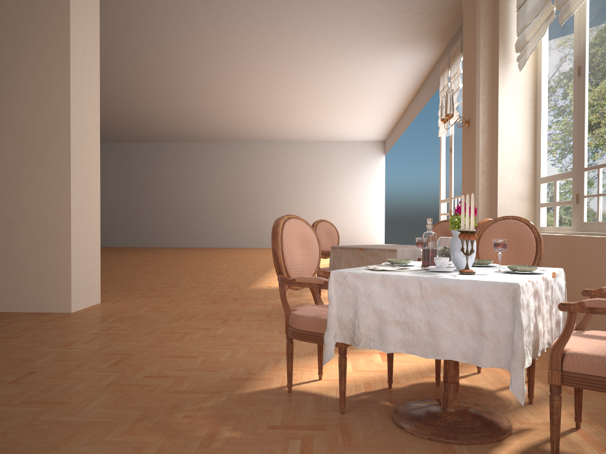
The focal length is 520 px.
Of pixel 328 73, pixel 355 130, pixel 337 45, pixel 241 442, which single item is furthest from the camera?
pixel 355 130

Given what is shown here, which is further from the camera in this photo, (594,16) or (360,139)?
(360,139)

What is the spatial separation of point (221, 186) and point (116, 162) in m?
4.13

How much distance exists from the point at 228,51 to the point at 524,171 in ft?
20.6

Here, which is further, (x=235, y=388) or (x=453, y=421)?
(x=235, y=388)

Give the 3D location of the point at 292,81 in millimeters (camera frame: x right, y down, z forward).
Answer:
(-225, -3315, 11425)

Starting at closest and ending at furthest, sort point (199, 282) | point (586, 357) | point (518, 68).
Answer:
point (586, 357) → point (518, 68) → point (199, 282)

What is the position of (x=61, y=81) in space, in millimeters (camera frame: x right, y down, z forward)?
(-2363, -1483, 5130)

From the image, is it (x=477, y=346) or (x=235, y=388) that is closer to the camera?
(x=477, y=346)

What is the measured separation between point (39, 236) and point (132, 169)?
15524 millimetres

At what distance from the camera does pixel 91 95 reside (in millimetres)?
5576

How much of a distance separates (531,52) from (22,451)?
182 inches

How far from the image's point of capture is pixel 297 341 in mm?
3929

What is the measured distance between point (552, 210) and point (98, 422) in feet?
13.1

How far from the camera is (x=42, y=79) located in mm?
5138

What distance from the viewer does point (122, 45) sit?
915cm

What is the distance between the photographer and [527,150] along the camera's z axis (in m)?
4.96

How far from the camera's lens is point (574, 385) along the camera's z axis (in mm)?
1826

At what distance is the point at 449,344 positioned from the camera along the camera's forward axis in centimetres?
193

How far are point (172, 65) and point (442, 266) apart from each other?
9.39 metres

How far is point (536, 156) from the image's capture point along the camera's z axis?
494cm

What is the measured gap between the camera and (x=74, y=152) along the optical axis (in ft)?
17.1

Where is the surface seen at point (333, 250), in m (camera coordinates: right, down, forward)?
(0.28, 0.16, 4.85)
